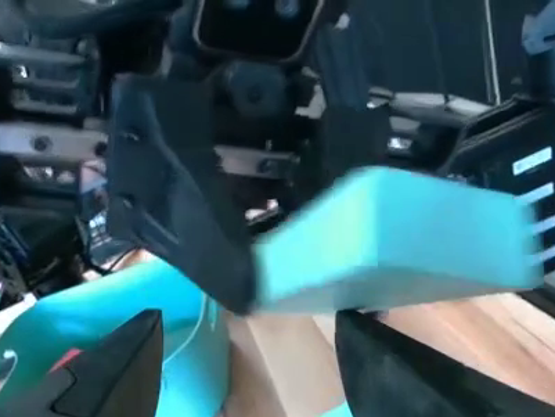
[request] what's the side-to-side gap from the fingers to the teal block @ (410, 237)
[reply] 1.9 centimetres to the right
